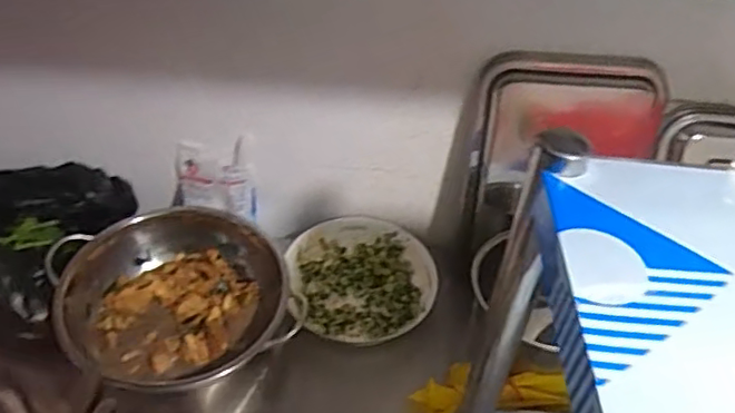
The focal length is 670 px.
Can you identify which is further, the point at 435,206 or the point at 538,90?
the point at 435,206

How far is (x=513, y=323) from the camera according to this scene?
598 millimetres

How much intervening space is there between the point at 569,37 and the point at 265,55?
34.2 cm

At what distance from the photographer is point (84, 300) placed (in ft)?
2.703

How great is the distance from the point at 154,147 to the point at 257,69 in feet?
0.699

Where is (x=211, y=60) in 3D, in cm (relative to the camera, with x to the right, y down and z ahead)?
(-18.2, -17.0, 77.9)

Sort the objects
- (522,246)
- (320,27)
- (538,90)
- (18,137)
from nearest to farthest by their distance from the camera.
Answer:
(522,246) < (320,27) < (538,90) < (18,137)

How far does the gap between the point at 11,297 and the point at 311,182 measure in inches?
15.42

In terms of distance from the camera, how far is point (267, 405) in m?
0.824

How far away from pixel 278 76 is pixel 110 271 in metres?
0.331

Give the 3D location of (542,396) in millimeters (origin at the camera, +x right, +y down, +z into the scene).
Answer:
(198, 215, 759)

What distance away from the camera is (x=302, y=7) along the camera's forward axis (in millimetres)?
685

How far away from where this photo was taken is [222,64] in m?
0.781

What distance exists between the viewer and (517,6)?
699 mm

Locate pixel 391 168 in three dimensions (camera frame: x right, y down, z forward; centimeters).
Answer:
(3.2, -5.0, 88.9)

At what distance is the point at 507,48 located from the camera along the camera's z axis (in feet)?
2.491

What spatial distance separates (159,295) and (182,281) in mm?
35

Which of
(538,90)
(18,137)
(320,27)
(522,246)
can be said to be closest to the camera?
(522,246)

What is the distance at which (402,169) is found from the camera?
0.888 m

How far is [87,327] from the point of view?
0.818m

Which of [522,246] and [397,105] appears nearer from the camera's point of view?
[522,246]

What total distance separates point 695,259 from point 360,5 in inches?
16.16

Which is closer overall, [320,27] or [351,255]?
[320,27]
